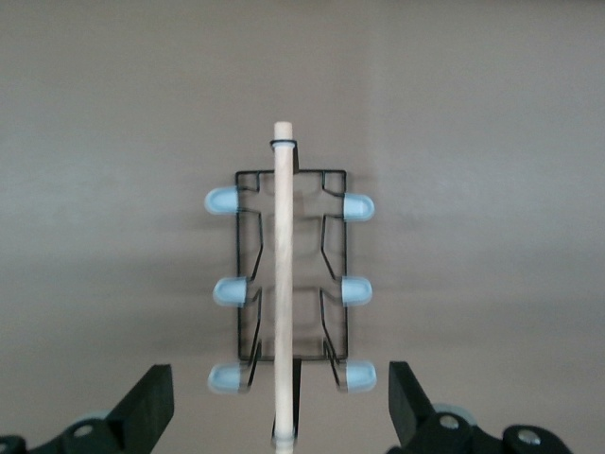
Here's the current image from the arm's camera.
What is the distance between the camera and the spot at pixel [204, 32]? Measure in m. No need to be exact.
The range from the camera to the spot at pixel [204, 32] is 0.44 m.
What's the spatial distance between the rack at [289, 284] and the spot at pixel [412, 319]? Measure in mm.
The straight-line distance between the rack at [289, 284] and the spot at pixel [412, 319] is 248 mm.
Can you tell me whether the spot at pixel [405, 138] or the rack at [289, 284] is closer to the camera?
Of the spot at pixel [405, 138] and the rack at [289, 284], the lower depth value goes to the rack at [289, 284].
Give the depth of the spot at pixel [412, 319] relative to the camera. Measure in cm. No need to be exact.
The estimated depth of the spot at pixel [412, 319] from the camera is 45 cm.
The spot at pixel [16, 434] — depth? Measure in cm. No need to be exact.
Relative to the camera, the spot at pixel [16, 434] sits at a depth of 44 cm.
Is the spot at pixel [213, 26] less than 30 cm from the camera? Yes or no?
no
